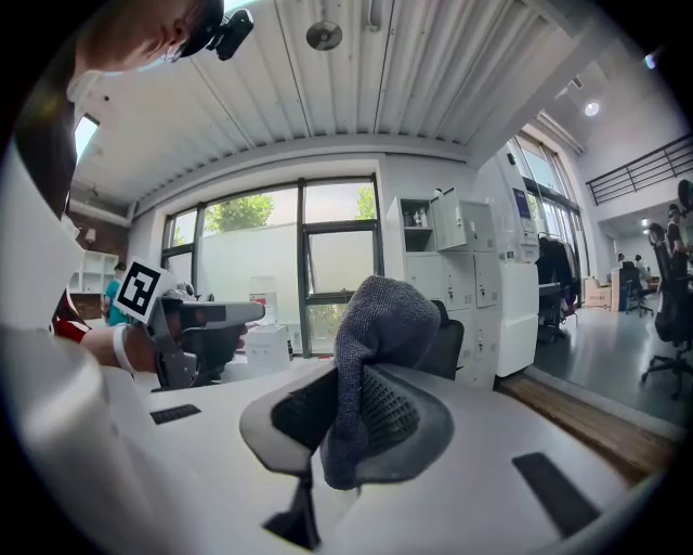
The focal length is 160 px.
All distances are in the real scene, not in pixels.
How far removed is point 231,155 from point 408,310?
2731 mm

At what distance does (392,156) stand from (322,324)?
7.414 ft

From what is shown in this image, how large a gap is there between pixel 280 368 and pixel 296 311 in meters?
0.714

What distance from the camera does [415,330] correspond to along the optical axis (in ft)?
0.332

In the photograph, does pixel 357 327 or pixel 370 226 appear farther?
pixel 370 226

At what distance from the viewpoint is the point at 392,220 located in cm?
139.0

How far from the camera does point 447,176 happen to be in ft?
5.643

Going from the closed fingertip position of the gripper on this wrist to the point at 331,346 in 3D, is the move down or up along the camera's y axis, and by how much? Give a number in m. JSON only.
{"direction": "down", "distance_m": 0.776}

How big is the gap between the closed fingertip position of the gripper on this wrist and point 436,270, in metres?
1.260

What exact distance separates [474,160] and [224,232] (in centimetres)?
358.9

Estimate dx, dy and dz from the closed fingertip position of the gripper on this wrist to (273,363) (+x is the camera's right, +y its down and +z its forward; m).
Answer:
(-0.677, 0.689, 1.182)

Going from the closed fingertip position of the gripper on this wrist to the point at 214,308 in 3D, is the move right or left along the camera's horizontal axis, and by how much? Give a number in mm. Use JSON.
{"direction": "left", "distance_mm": 164}

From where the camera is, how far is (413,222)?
1333 mm

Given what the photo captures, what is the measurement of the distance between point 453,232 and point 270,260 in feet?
6.455

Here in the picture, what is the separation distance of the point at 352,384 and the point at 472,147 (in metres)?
2.808

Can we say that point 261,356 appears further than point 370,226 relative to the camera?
No

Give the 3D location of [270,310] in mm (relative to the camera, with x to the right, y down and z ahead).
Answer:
(-745, 283, 1421)

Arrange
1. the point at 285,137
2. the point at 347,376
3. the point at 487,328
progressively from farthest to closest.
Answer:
the point at 285,137 → the point at 487,328 → the point at 347,376

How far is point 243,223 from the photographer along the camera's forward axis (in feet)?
6.487

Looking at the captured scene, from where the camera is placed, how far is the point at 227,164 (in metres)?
1.566

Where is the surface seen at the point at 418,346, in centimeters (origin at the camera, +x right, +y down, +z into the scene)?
(4.6, 4.5, 10.3)

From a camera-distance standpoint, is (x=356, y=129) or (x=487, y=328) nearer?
(x=487, y=328)

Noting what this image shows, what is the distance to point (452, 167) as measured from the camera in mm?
1727

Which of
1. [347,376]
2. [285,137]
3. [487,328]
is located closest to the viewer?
[347,376]

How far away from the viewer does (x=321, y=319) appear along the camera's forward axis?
1962 millimetres

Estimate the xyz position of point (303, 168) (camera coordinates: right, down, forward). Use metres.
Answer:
(-0.575, -1.367, 1.752)

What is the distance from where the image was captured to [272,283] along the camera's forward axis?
147.5 cm
